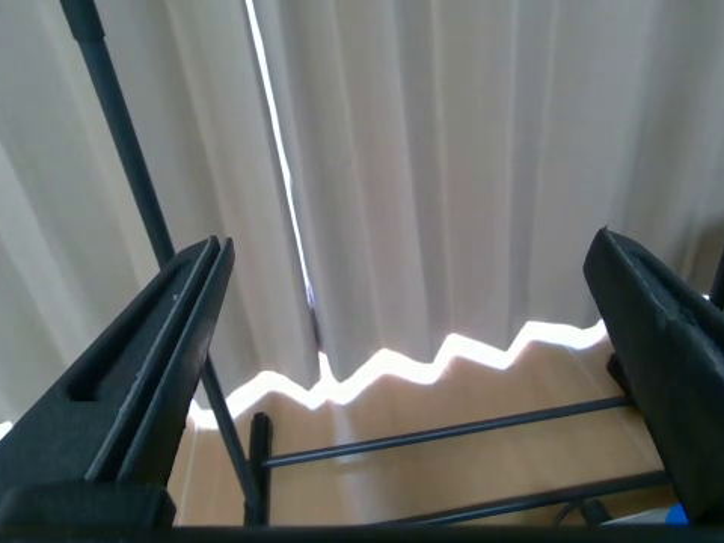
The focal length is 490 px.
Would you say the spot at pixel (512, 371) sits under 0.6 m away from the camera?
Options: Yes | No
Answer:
No
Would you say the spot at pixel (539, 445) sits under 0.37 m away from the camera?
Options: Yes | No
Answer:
No
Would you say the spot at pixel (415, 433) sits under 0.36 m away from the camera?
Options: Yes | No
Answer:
No
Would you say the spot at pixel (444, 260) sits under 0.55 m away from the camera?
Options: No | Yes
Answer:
No
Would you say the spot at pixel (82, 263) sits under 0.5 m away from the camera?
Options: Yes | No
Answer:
No
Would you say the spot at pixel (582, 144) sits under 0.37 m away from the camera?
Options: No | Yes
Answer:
No
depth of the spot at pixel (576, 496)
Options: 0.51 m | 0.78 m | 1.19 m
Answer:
0.78 m
